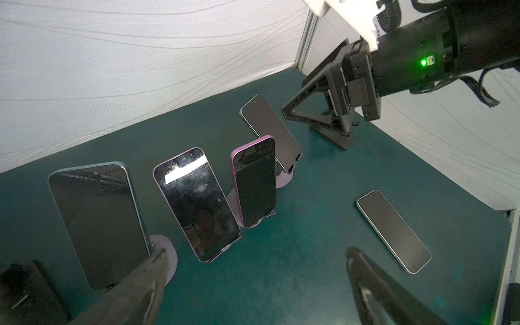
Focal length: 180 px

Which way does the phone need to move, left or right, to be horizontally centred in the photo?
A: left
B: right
A: left
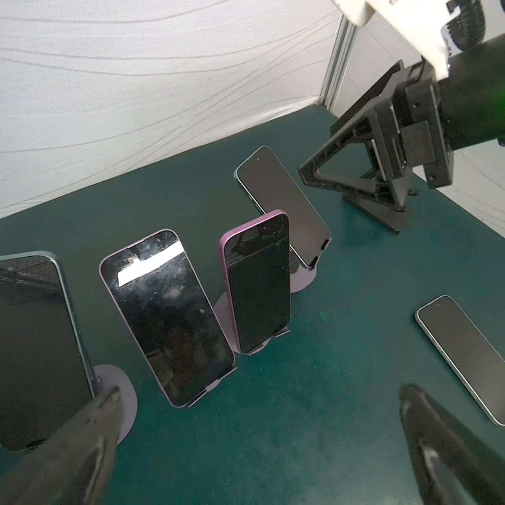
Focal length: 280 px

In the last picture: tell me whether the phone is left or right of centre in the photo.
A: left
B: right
B: right
